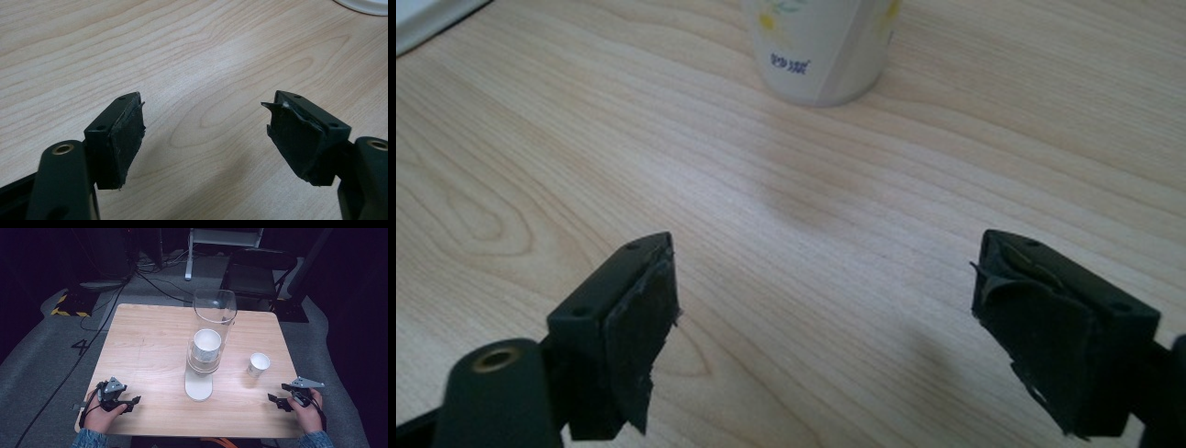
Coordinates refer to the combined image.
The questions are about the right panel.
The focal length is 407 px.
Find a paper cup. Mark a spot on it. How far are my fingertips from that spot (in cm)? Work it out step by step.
Where the fingertips would meet: at (822, 247), depth ≈ 11.2 cm
Paper cup: at (820, 47), depth ≈ 13.9 cm
Forward = object depth - fingertip depth = 13.9 - 11.2 = 2.7 cm
Right of the fingertips ≈ 0.1 cm
Down from the fingertips ≈ -6.7 cm
Distance = sqrt(forward^2 + right^2 + down^2) = sqrt(2.7^2 + 0.1^2 + (-6.7)^2) = 7.2 cm
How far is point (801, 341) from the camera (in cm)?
12.1
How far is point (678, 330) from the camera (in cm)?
12.4
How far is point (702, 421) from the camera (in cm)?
11.2
